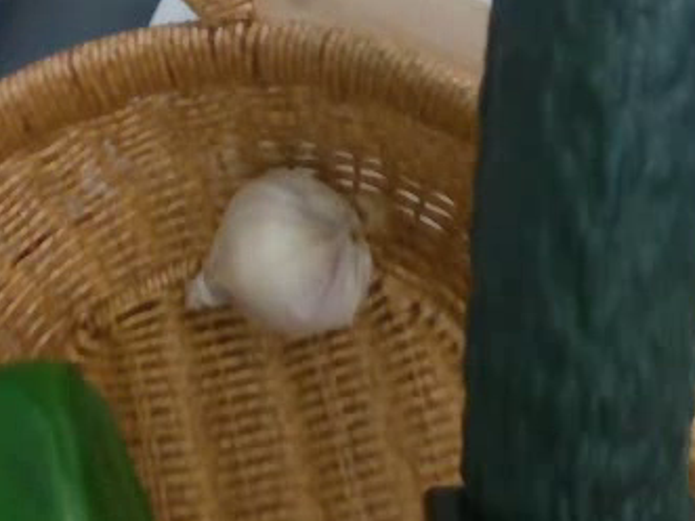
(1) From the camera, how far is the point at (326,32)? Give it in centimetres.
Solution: 35.2
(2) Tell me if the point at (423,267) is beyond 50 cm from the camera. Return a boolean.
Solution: false
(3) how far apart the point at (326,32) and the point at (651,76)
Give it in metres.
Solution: 0.223
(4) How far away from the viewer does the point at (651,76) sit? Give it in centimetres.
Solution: 13.6
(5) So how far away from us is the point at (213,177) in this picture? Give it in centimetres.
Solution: 39.0
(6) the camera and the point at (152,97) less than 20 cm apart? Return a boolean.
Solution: false
